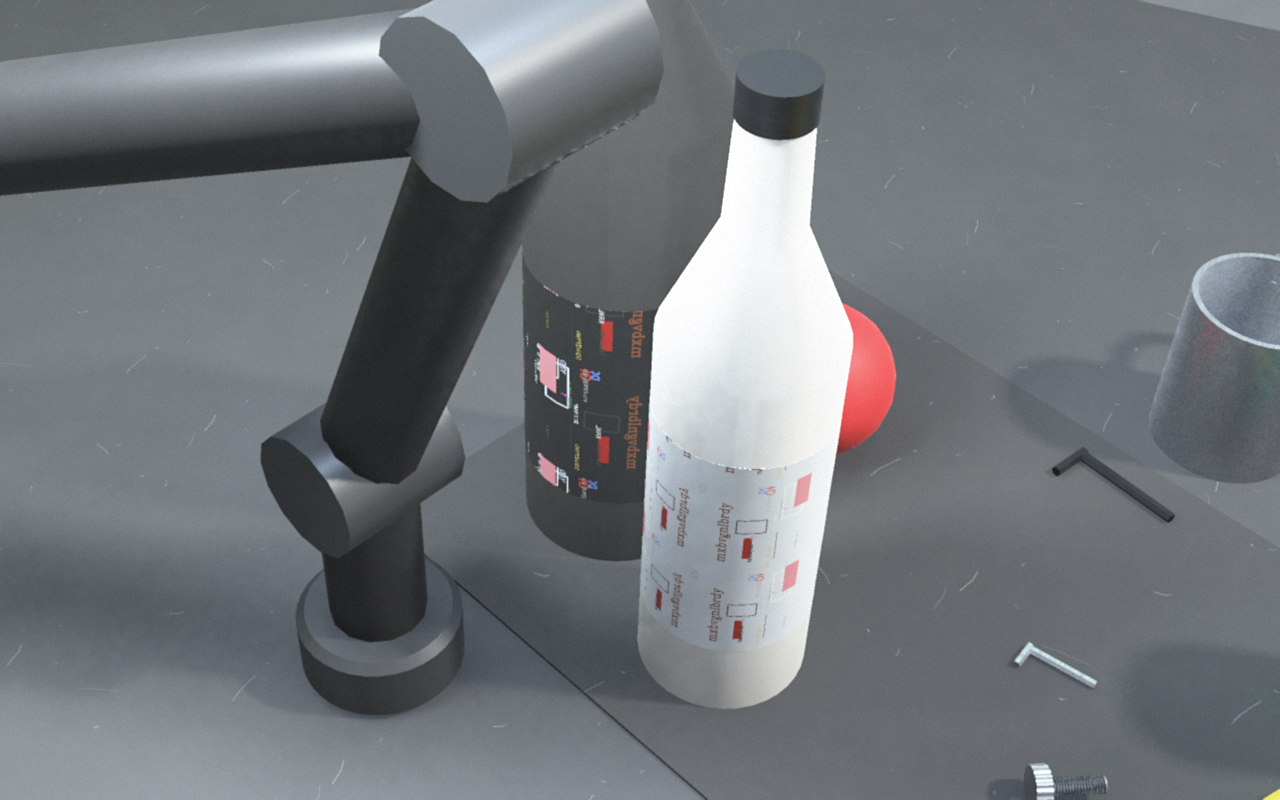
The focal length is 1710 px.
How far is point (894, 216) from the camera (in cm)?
102.4
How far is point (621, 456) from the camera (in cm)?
76.5
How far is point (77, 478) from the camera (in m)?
0.843
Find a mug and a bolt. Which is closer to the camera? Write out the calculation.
Mug: at (1225, 374), depth ≈ 82.8 cm
Bolt: at (1052, 787), depth ≈ 70.8 cm
Comparison: 70.8 < 82.8
Closer: bolt
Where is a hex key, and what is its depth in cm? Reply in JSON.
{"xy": [1052, 663], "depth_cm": 77.4}
